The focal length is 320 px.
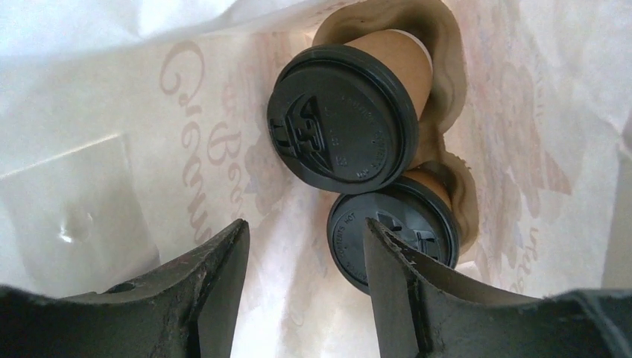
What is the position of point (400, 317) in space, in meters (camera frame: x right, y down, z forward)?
(0.024, 0.039, 0.092)

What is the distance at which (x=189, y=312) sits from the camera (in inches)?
3.02

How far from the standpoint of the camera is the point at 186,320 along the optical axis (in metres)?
0.07

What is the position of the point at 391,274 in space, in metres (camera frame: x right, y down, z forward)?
(0.024, 0.029, 0.101)

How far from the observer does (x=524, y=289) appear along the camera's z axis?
13.6cm

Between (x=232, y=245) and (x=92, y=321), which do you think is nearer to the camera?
(x=92, y=321)

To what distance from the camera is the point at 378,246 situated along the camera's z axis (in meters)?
0.12

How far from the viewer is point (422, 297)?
0.07m

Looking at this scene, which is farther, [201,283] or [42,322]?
[201,283]

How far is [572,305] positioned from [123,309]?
2.41 inches

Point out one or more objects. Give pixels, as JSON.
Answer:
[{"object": "white printed paper bag", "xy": [150, 97]}, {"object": "moulded-pulp tray", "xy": [447, 90]}]

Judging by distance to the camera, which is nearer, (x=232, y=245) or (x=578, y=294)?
(x=578, y=294)

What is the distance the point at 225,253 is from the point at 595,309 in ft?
0.31

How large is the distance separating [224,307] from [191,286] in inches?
1.24

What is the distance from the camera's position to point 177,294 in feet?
0.23

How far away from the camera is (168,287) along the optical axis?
0.07m

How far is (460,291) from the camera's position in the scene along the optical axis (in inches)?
2.80

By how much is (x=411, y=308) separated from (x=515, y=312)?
1.66 inches
